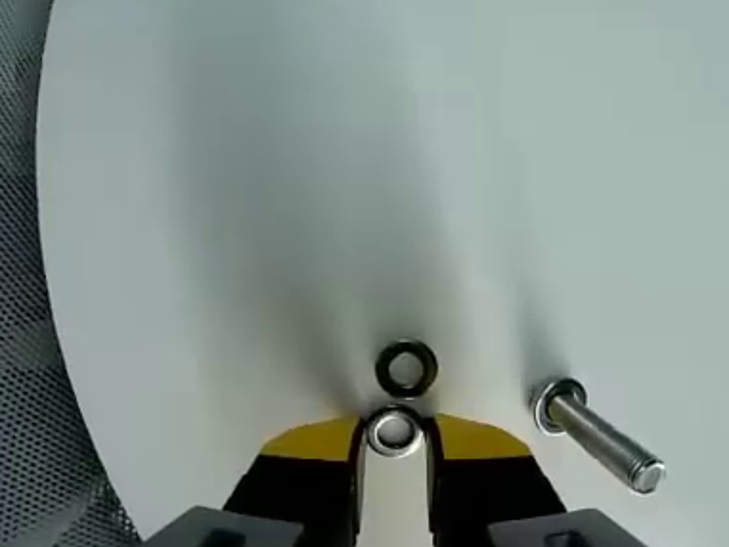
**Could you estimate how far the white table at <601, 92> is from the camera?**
12.0 centimeters

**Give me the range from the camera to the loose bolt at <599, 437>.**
8.6 centimeters

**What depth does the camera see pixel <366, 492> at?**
12.8 centimeters

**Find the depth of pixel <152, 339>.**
13.0 centimeters

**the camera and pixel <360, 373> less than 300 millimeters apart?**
Yes

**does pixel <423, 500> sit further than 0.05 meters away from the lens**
Yes

